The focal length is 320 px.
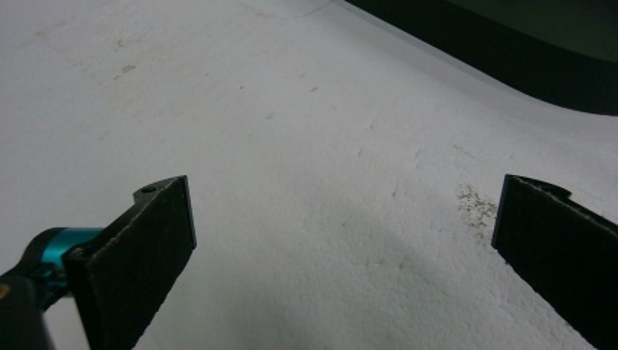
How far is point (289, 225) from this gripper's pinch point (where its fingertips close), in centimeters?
3.6

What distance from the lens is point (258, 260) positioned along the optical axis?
0.433 ft

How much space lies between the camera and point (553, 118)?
6.49 inches

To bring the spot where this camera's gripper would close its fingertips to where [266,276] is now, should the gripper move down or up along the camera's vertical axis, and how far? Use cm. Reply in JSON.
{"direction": "down", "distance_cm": 3.5}

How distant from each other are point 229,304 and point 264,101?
0.368 ft

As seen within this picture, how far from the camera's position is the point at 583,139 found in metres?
0.157

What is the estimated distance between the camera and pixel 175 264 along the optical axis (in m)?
0.082

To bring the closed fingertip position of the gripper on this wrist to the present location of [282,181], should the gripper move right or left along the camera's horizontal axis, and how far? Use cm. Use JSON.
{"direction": "left", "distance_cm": 2.2}

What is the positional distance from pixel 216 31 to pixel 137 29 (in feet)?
0.205

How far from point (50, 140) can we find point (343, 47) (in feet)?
0.602

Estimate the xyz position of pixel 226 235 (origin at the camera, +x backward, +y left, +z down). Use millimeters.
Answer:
(-139, 36, 27)

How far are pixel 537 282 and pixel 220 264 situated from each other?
10.8 centimetres

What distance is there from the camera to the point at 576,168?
0.147 metres

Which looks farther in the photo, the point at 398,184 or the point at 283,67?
the point at 283,67

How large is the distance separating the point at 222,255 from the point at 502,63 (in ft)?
0.595

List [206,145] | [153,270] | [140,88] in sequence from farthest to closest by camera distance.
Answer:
1. [140,88]
2. [206,145]
3. [153,270]

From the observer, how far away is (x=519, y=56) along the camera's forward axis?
0.170m

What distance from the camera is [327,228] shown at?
0.138m

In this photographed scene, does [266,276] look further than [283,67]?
No

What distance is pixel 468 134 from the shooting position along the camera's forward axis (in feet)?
0.532

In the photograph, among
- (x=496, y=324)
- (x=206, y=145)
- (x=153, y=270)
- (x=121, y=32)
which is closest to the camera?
(x=153, y=270)

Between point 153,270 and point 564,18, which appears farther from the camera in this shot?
point 564,18

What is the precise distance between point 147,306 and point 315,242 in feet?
0.247

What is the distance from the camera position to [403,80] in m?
0.187

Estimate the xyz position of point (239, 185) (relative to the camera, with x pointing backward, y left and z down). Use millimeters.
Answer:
(-153, 33, 5)

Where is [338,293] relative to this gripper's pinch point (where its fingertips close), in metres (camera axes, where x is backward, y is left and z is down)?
(-0.010, -0.003, 0.040)

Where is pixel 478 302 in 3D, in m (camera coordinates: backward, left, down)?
(-0.118, -0.064, 0.048)
